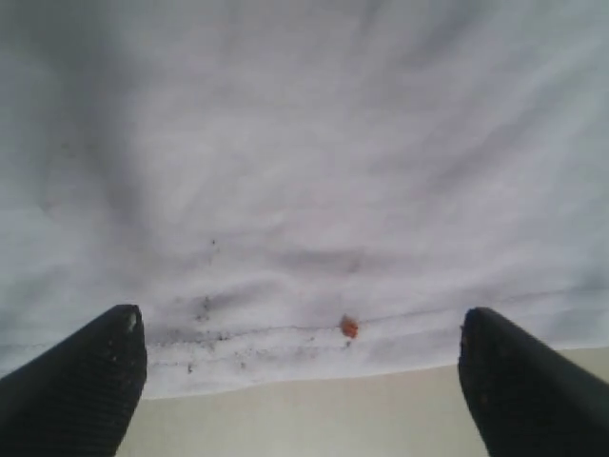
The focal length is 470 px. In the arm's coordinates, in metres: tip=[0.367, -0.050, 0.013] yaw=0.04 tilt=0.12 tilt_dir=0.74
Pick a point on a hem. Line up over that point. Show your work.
Hem: at (266, 352)
Spot straight below the gripper: (291, 281)
Gap right in the picture ≈ -0.007 m
Gap up in the picture ≈ -0.025 m
Picture right, in the arm's axes = (cos(yaw), sin(yaw)) = (cos(0.04), sin(0.04)) = (0.999, 0.040)
Picture up, in the arm's axes = (-sin(yaw), cos(yaw)) = (-0.040, 0.999)
Move = gap right · picture right + gap up · picture up = -0.007 · (0.999, 0.040) + (-0.025) · (-0.040, 0.999) = (-0.006, -0.025) m
Target = tip + move = (0.367, -0.050) + (-0.006, -0.025) = (0.361, -0.075) m
Length of the move = √((-0.006)² + (-0.025)²) = 0.026 m
Lined up before moving (within 0.02 m)? 0.026 ≥ 0.02, so no
